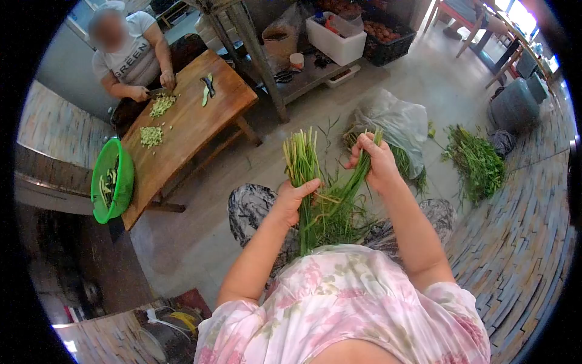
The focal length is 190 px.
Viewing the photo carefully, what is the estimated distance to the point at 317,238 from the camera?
2.630ft

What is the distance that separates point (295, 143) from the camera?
34.4 centimetres

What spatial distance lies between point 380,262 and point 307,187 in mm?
201

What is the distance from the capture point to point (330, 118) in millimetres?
922

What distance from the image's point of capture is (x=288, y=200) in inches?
14.02

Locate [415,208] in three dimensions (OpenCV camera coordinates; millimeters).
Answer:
(221, 47, 299)

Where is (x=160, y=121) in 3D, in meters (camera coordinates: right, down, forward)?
(-0.639, -0.285, 0.654)

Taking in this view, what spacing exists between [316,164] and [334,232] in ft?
1.743

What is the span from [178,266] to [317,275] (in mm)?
1062

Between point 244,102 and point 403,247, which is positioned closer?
point 403,247

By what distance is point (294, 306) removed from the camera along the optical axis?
0.217m

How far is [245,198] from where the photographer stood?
1.508 feet

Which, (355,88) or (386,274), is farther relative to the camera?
(355,88)

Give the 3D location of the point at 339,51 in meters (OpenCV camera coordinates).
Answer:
(0.214, -0.677, 0.763)

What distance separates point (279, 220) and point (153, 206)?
0.877m

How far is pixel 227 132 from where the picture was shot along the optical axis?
2.231ft

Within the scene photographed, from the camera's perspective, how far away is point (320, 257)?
351 millimetres

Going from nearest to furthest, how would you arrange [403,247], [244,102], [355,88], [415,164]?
[403,247]
[244,102]
[415,164]
[355,88]

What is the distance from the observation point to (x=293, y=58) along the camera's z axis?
30.76 inches

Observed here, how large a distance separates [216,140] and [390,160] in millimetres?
638

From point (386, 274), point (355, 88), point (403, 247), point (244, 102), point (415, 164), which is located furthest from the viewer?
point (355, 88)

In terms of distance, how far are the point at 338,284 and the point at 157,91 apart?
3.329 feet

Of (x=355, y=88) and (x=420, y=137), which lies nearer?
(x=420, y=137)
